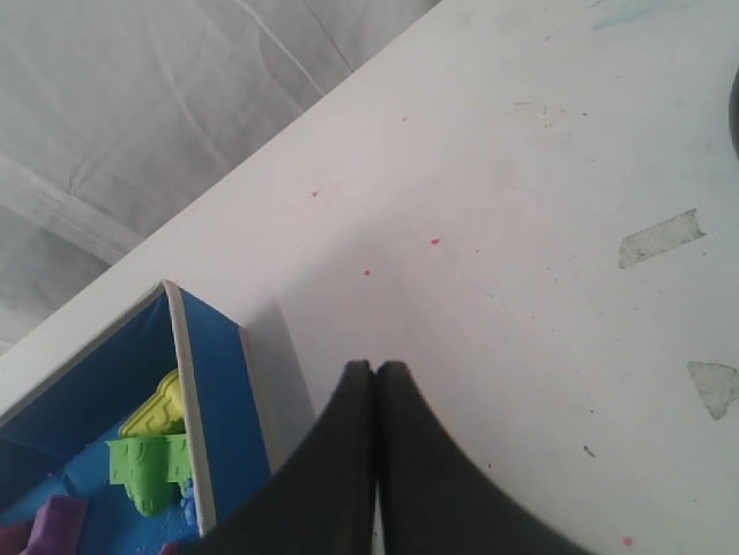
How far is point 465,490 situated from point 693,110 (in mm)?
413

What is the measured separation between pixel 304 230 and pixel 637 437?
0.331 meters

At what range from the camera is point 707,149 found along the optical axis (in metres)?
0.378

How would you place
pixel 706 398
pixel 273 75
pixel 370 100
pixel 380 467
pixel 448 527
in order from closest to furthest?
pixel 448 527 → pixel 380 467 → pixel 706 398 → pixel 370 100 → pixel 273 75

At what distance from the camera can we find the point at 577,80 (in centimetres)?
47.1

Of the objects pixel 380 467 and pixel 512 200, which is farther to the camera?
pixel 512 200

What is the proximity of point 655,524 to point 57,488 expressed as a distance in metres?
0.462

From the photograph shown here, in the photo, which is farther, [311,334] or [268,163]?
[268,163]

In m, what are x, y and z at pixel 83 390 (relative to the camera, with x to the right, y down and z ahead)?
(-0.228, 0.111, 0.461)

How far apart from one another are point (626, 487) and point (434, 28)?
49.4cm

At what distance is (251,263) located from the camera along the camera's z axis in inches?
21.61

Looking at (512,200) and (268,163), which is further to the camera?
(268,163)

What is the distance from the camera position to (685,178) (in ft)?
1.228

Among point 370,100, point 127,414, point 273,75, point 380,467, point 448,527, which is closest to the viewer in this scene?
point 448,527

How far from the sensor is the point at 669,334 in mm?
326

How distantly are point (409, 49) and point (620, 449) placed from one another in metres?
0.464

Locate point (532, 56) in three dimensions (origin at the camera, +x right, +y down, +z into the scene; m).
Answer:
(0.149, -0.176, 0.516)

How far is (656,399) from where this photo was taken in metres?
0.311

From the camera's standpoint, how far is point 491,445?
1.115 feet

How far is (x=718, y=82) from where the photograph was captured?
40.3 cm

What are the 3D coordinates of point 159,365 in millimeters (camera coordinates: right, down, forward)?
(-173, 95, 476)

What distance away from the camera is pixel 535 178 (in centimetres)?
43.5

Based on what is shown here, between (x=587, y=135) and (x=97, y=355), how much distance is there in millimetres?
413
